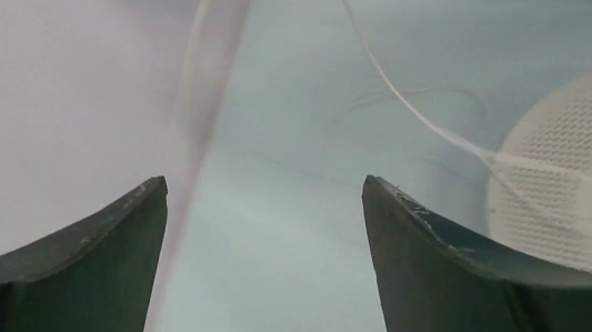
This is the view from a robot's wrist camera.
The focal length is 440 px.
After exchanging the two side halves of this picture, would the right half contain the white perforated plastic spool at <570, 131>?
no
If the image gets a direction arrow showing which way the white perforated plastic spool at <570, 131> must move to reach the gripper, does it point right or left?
left
